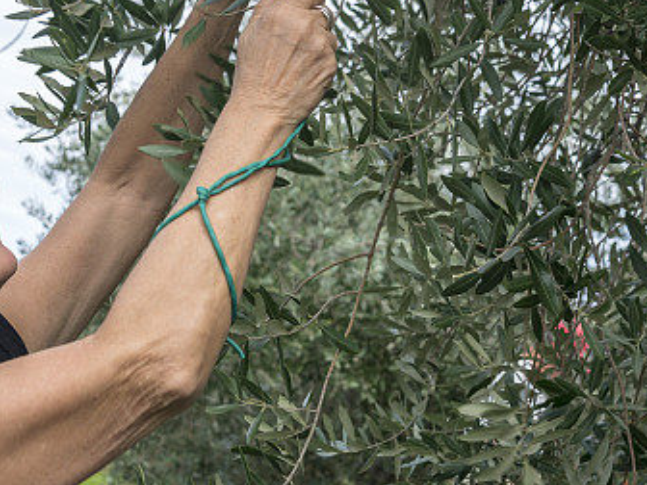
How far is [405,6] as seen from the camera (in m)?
2.22

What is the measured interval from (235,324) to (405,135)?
0.40 m

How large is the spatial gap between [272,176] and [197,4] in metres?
0.25

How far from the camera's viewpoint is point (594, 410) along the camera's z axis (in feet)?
5.99

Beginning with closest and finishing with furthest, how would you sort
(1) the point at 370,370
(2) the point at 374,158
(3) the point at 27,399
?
(3) the point at 27,399 < (2) the point at 374,158 < (1) the point at 370,370

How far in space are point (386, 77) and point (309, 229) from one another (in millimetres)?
5759

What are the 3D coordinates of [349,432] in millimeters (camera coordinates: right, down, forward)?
(44, 315, 2083)

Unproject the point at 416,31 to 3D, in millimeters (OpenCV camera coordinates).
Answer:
(138, -312, 1801)

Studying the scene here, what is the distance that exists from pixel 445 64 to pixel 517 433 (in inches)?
21.5

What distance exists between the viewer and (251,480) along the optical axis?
1848mm

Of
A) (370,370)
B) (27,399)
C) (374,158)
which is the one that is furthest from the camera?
(370,370)

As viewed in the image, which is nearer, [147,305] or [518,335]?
[147,305]

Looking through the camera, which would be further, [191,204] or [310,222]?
[310,222]

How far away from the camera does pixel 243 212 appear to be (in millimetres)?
1615

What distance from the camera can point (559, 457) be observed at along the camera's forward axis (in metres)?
1.92

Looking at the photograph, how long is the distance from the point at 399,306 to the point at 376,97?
64 cm

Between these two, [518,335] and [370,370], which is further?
[370,370]

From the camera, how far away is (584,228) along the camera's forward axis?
72.6 inches

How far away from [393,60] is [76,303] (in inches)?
36.4

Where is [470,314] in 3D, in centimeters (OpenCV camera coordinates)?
(22, 11, 185)

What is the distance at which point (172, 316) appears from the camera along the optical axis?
5.15ft

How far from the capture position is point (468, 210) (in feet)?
5.47

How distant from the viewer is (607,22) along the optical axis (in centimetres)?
166
